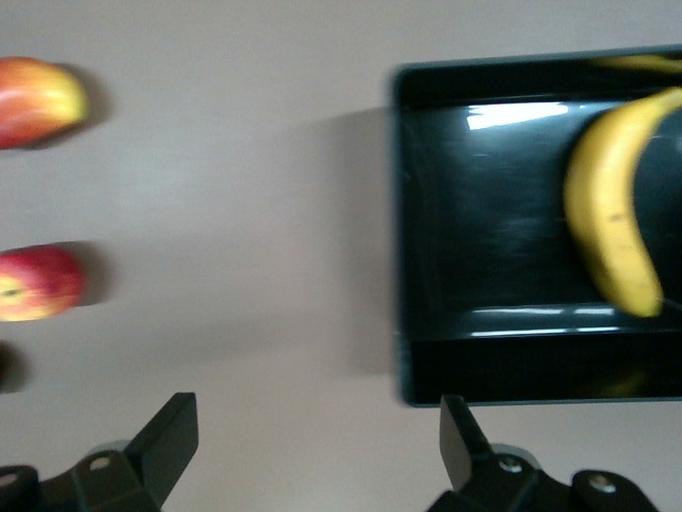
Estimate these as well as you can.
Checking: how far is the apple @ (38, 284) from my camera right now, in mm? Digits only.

354

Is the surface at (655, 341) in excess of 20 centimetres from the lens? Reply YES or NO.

YES.

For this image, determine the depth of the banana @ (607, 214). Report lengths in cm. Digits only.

33.2

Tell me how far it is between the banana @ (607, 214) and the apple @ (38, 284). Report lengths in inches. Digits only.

19.0

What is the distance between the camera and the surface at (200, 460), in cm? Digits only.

45.7

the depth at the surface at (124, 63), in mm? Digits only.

361

